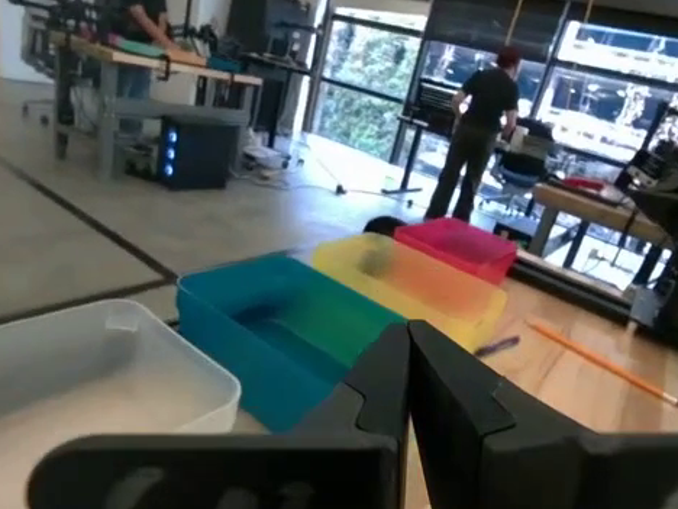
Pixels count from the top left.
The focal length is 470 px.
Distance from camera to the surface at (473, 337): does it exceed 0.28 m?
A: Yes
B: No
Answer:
A
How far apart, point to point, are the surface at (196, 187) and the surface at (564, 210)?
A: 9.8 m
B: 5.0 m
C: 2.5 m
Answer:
C
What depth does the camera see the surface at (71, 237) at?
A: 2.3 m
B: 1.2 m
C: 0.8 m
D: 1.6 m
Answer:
A
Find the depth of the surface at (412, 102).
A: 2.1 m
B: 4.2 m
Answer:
B
